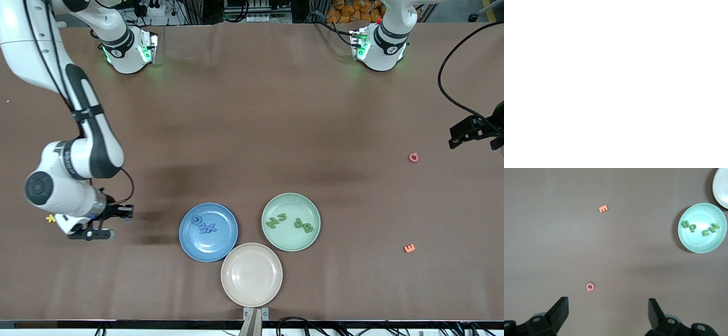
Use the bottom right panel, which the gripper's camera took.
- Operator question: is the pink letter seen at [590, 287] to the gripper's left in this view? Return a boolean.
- true
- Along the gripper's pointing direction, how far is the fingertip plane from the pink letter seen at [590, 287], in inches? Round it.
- The fingertips would draw level with the pink letter seen at [590, 287] after a forward move of 16 in.
